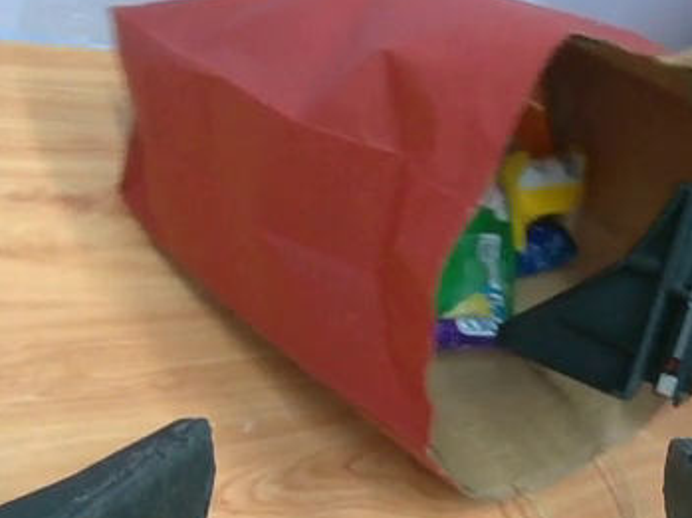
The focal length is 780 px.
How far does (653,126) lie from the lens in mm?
489

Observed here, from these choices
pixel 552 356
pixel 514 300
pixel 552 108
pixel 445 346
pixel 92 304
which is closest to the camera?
pixel 552 356

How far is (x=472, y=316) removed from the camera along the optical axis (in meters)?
0.478

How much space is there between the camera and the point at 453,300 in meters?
0.467

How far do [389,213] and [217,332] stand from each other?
17.0 centimetres

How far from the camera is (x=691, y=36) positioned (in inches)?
29.71

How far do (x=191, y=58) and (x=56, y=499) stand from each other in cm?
31.0

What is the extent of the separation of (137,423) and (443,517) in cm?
16.7

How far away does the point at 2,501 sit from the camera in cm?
34.6

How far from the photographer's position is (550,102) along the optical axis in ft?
1.867

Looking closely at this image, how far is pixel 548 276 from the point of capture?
21.38 inches

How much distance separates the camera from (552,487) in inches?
17.54

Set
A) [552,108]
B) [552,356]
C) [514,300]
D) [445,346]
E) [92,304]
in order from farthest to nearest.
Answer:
[552,108] > [514,300] > [445,346] > [92,304] > [552,356]

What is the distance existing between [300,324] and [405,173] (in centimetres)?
9.3

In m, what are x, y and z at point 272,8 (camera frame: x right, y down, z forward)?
(-0.034, -0.120, 0.398)

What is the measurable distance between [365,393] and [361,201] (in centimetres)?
8.3

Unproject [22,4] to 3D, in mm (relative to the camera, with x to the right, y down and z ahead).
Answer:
(-196, -154, 519)

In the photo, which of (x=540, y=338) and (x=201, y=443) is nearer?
(x=201, y=443)

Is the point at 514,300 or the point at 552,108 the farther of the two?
the point at 552,108

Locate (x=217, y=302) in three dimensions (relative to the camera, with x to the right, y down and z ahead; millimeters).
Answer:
(-72, 26, 454)

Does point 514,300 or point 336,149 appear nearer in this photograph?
point 336,149

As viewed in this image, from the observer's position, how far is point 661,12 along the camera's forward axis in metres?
0.714

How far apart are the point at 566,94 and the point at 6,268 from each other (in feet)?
1.245
